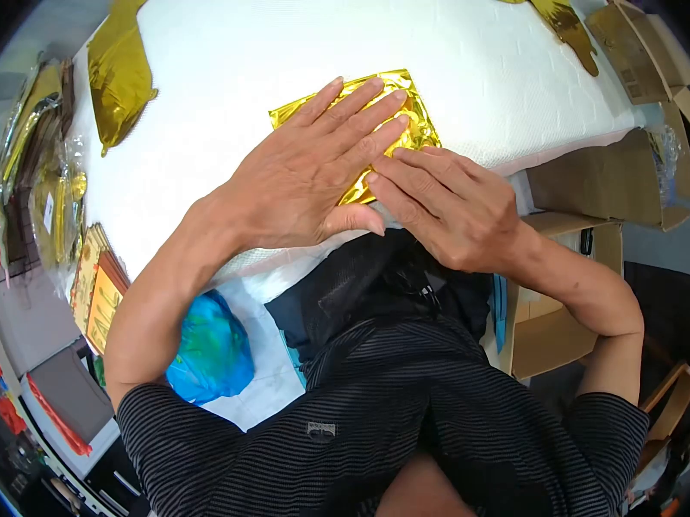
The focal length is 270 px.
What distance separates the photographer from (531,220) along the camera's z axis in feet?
2.54

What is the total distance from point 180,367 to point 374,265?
91.2 cm

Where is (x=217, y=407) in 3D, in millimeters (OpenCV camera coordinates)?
(-632, 726, 1050)

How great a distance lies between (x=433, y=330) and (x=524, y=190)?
764 mm

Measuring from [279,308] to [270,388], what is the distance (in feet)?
2.46

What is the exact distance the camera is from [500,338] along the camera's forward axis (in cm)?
56.0

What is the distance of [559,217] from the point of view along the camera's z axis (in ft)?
2.38

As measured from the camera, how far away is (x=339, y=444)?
0.20 m

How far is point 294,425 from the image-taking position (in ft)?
0.70

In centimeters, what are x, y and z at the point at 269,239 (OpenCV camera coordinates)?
(-5.9, -1.5, 20.3)

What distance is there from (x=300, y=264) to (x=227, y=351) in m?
0.63

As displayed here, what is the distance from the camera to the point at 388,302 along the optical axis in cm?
40.4

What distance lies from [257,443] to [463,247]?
23.8 cm

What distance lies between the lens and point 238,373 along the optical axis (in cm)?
88.9

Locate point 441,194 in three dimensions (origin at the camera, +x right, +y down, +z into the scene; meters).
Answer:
(0.069, -0.046, 0.178)

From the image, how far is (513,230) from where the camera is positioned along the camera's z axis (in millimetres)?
184

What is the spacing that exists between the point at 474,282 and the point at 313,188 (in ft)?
1.19

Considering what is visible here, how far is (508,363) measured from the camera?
0.57m
